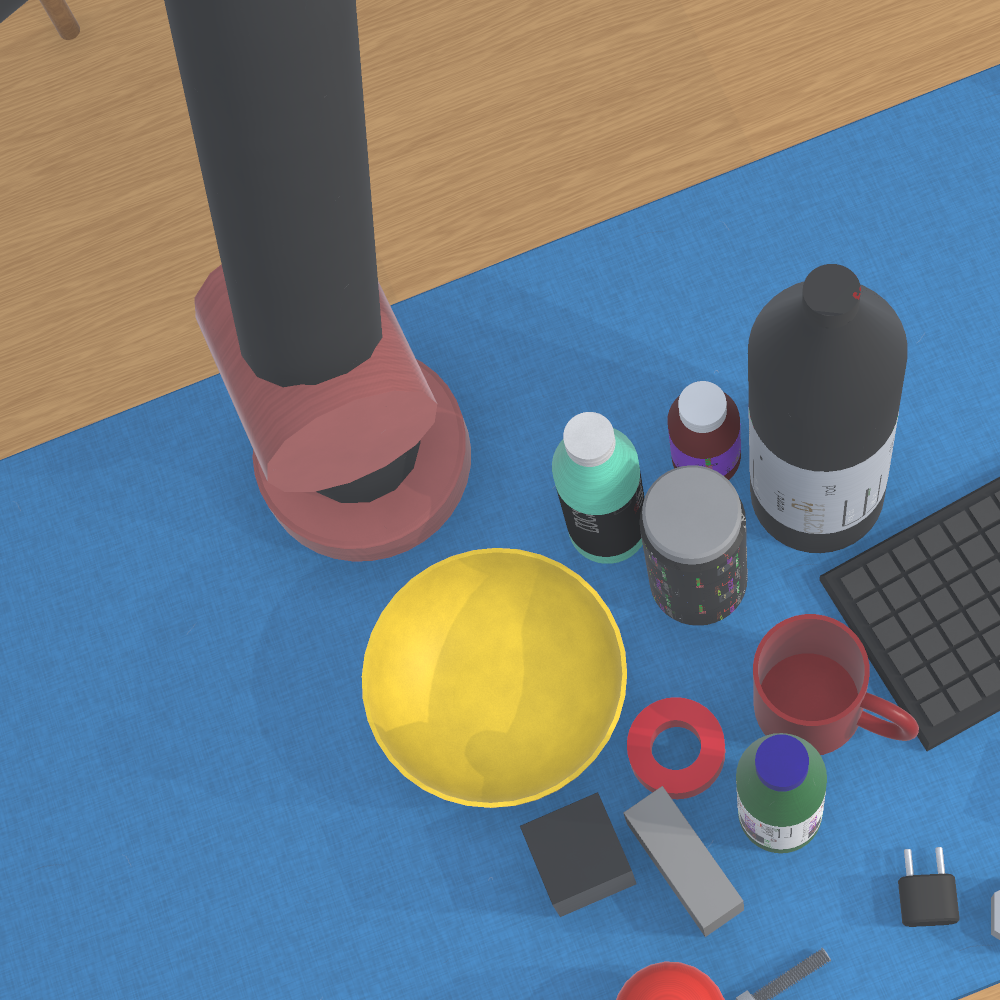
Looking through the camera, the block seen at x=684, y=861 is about 1.27 meters away.
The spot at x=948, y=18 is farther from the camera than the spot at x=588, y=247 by 1.08 meters.
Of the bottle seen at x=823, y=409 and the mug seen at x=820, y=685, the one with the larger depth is the mug.
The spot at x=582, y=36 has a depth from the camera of 2.59 meters.
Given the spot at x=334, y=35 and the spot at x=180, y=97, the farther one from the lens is the spot at x=180, y=97.
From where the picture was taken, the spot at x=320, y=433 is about 1.21 meters away.
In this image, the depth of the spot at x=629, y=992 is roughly 1.24 meters.
